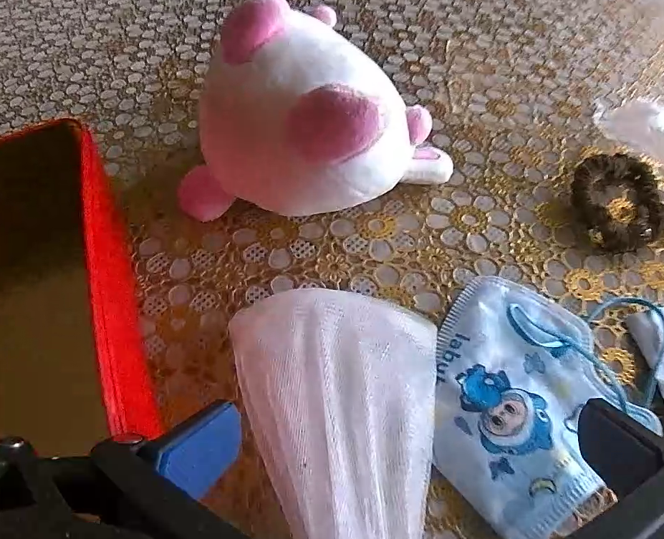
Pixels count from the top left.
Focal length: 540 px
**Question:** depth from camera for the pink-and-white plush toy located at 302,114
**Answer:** 0.207 metres.

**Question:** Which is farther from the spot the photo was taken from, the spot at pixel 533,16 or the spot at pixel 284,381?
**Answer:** The spot at pixel 533,16.

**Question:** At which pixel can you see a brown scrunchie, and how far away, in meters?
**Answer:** 617,200, 0.274 metres

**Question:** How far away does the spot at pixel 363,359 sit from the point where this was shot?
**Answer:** 0.203 metres.

